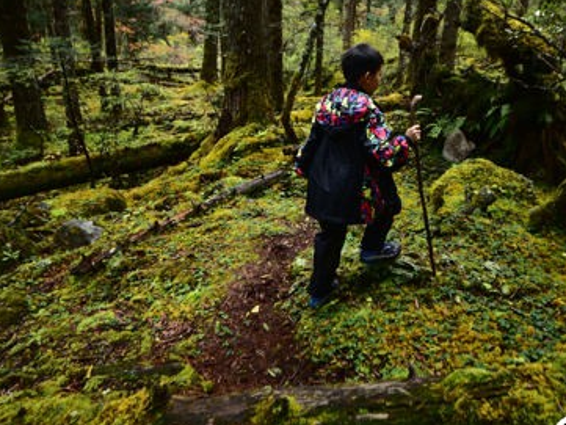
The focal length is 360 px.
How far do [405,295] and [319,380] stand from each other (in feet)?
4.05

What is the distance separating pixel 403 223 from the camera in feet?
16.9

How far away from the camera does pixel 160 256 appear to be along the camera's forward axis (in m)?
5.36

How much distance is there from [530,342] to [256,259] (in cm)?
324

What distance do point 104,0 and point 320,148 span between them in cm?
1616

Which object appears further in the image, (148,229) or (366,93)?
(148,229)

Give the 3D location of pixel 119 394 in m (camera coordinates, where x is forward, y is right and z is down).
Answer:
(2.30, -0.96, 1.10)

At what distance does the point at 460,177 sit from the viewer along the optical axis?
5.38 m

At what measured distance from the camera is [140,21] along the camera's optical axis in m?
23.3

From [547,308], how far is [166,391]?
3199 millimetres

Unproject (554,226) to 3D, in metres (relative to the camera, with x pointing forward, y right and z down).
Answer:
(4.24, 3.48, 0.18)

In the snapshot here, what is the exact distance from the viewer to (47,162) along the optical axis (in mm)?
9590

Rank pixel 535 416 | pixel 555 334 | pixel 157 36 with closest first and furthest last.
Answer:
pixel 535 416 < pixel 555 334 < pixel 157 36

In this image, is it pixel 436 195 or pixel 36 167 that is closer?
pixel 436 195

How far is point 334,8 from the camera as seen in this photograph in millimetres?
20932

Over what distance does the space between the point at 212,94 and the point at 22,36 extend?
5.13m

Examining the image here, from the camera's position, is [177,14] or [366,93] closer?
[366,93]

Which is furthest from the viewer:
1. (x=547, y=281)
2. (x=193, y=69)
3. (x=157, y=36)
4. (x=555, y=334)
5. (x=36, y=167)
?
(x=157, y=36)

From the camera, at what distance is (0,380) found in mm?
3164

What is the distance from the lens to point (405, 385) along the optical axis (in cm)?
196

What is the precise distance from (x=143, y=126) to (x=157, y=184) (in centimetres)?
627

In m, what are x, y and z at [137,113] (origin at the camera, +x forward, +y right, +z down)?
(10.90, -4.15, -2.90)

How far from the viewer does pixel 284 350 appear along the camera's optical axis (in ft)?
10.9
